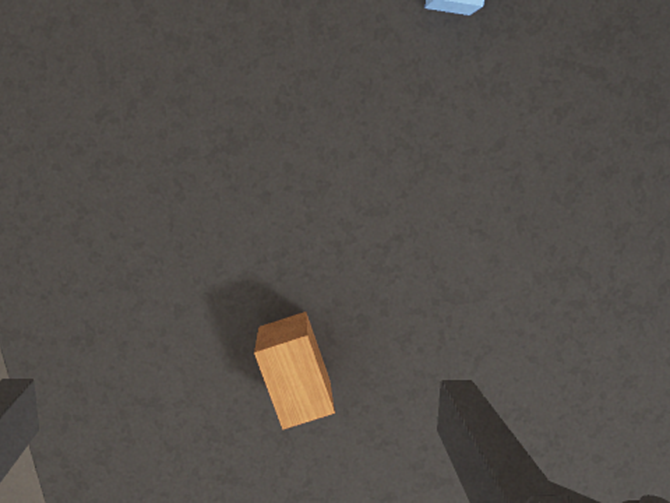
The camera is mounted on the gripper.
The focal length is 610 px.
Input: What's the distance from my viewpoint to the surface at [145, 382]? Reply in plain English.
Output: Close to 0.455 meters.
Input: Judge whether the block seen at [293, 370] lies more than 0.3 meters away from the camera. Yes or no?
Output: Yes.
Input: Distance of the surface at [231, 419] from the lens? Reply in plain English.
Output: About 0.466 meters from the camera.
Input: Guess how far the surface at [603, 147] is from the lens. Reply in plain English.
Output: Somewhere near 0.443 meters.
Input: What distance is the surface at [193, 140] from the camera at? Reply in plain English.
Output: It's 0.422 meters away.
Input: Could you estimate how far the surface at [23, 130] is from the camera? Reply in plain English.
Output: 0.413 meters.
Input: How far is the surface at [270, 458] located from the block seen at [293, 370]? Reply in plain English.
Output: Just about 0.110 meters.
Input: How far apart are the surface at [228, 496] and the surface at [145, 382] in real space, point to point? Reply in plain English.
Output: 0.114 meters
